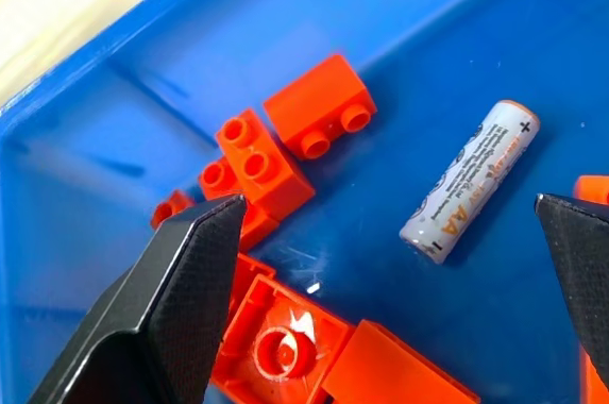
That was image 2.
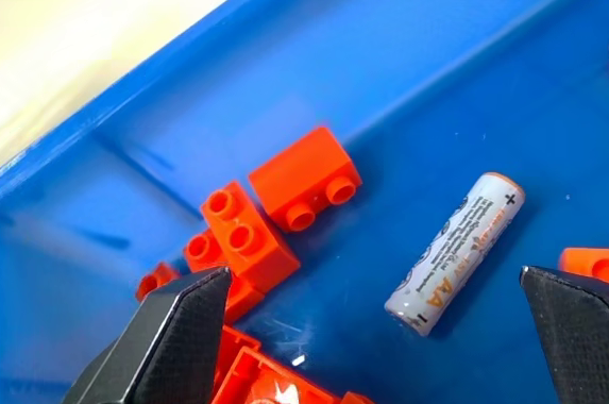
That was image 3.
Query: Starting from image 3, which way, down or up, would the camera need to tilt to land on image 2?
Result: down
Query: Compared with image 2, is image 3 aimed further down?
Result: no
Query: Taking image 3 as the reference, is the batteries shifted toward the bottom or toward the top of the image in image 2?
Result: toward the top
